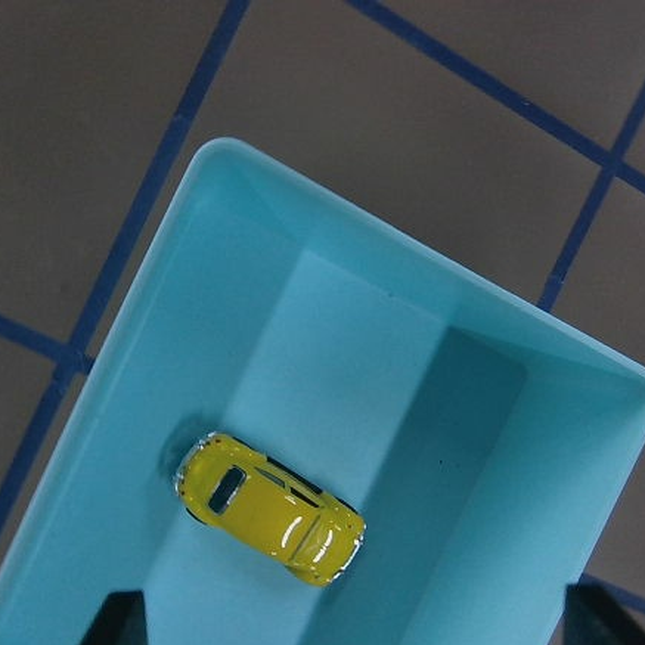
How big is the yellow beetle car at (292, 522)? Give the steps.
True size ≈ 10.8 cm
Edges: (184, 459), (352, 557)
Size in the image = √((352 - 184)² + (557 - 459)²) = 194 px
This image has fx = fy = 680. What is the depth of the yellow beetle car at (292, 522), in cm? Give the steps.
Distance = focal length × true size / size in the image = 680 × 10.8 / 194 = 37.9 cm
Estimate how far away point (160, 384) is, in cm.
36.7
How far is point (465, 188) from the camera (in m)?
0.398
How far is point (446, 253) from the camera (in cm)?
40.0
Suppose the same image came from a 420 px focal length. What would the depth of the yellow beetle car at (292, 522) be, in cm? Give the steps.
Distance = focal length × true size / size in the image = 420 × 10.8 / 194 = 23.4 cm
